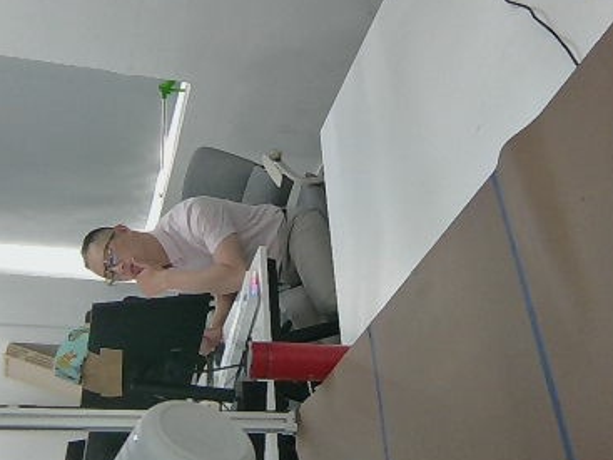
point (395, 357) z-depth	1.06m
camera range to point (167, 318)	2.23m
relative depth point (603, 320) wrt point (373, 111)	-0.86m
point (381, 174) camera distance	1.44m
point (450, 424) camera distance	0.90m
